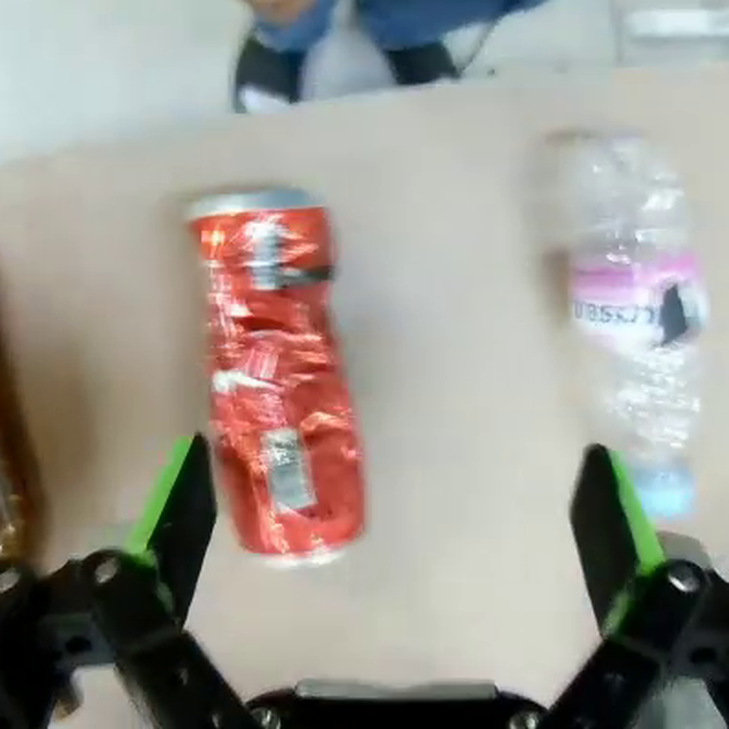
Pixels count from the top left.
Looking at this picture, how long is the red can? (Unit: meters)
I'd say 0.127 m.
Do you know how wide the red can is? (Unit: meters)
It measures about 0.045 m.
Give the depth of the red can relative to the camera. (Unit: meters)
I'd say 0.219 m.
